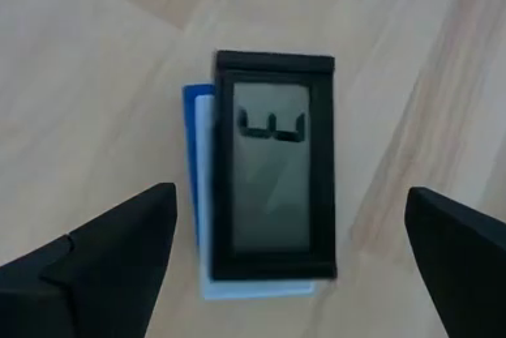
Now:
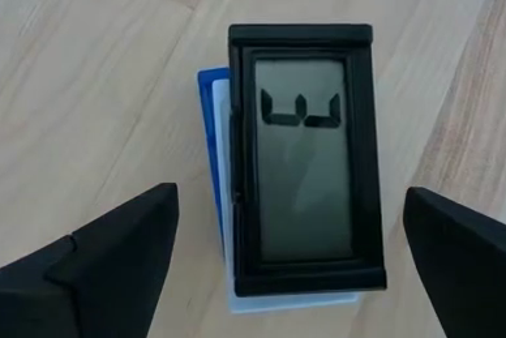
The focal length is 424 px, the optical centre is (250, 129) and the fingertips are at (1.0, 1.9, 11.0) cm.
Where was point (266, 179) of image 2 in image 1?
[239, 183]
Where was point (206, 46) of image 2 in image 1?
[191, 62]
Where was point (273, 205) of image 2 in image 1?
[244, 206]
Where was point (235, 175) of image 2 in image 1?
[214, 179]
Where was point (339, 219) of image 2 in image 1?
[300, 220]
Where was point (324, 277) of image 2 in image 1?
[285, 264]
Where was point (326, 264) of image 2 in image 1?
[288, 257]
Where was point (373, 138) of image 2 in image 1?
[331, 153]
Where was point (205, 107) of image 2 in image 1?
[187, 118]
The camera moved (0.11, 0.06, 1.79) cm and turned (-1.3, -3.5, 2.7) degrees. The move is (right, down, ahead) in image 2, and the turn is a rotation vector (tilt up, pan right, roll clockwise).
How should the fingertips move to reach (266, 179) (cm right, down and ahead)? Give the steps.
Match in image 1: (239, 183)
Lens distortion: small
Without the rotation = (239, 183) rotated by (1.3, 3.5, -2.7) degrees = (267, 173)
Disparity in y = 173 − 179 = -6 px, too small to triangulate
Depth ≈ 10.0 cm
Right of the camera = (x − centre x) × depth / focal length = (266 − 250) × 10.0 / 424 = 0.4 cm
Down from the camera = (y − centre y) × depth / focal length = (179 − 129) × 10.0 / 424 = 1.2 cm
Offset = (right, down, depth) − fingertips = (0.4, 1.2, 10.0) − (1.0, 1.9, 11.0) = (-0.6, -0.7, -1.0) cm
Between the fingers? maybe
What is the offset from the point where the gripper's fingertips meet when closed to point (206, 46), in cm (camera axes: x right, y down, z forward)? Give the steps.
Match in image 1: (191, 62)
Lens distortion: small
Without the rotation = (191, 62) rotated by (1.3, 3.5, -2.7) degrees = (214, 55)
Disparity in y = 55 − 46 = 9 px, too small to triangulate
Depth ≈ 14.8 cm
Right of the camera = (x − centre x) × depth / focal length = (206 − 250) × 14.8 / 424 = -1.5 cm
Down from the camera = (y − centre y) × depth / focal length = (46 − 129) × 14.8 / 424 = -2.9 cm
Offset = (right, down, depth) − fingertips = (-1.5, -2.9, 14.8) − (1.0, 1.9, 11.0) = (-2.5, -4.8, 3.8) cm
Between the fingers? no
